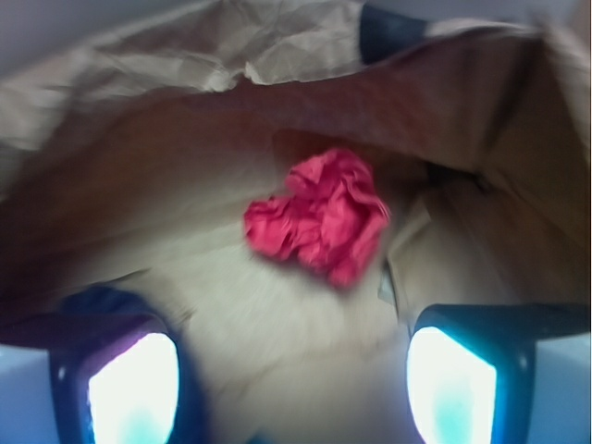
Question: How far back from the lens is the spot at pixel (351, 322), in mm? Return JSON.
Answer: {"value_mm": 145}

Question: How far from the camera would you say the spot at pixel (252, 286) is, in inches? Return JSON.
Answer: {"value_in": 6.0}

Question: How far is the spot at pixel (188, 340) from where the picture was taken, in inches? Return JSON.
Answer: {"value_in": 5.5}

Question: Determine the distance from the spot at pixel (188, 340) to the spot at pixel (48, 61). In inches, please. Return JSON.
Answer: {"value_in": 4.7}

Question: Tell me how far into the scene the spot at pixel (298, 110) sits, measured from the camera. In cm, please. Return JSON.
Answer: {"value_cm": 12.9}

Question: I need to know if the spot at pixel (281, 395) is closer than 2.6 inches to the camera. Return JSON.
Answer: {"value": false}

